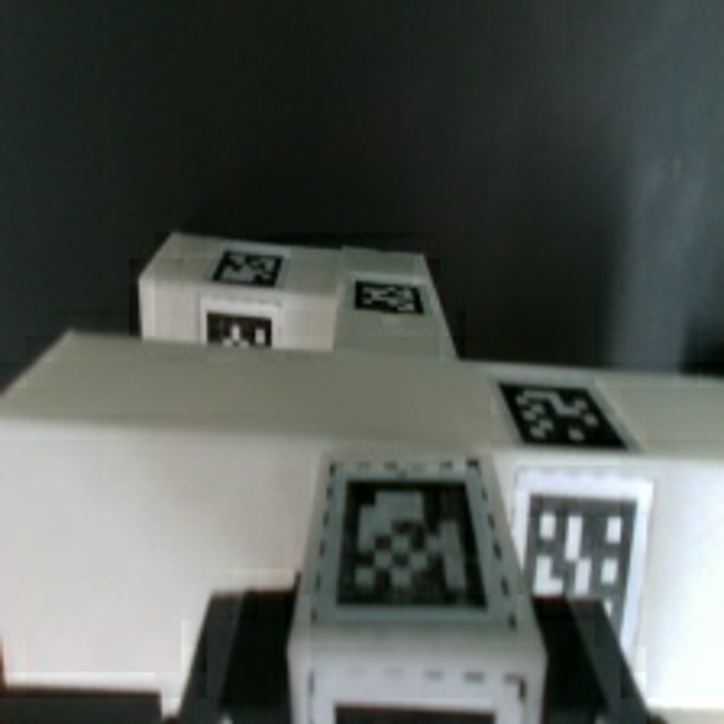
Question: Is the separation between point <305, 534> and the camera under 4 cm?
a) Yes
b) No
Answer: b) No

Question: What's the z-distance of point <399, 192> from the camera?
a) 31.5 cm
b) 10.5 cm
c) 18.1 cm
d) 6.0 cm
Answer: c) 18.1 cm

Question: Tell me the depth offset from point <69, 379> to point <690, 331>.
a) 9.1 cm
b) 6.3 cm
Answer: a) 9.1 cm

